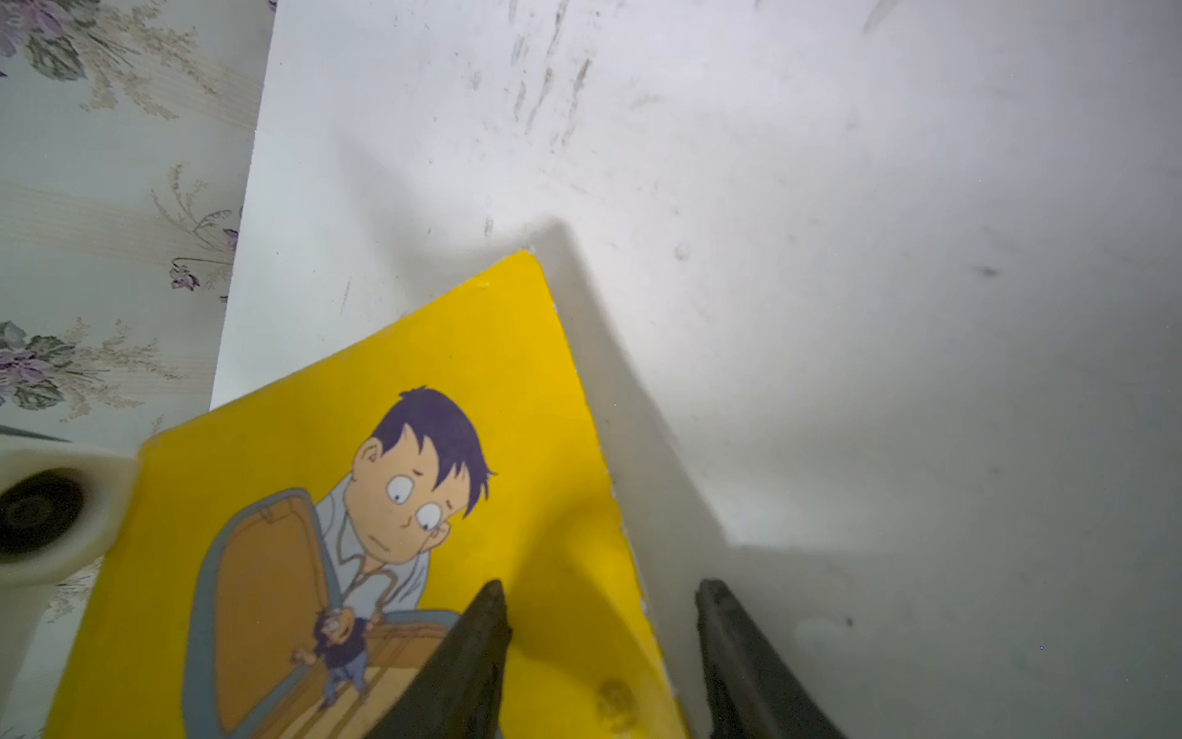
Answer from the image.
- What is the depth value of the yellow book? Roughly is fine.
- 12 centimetres.
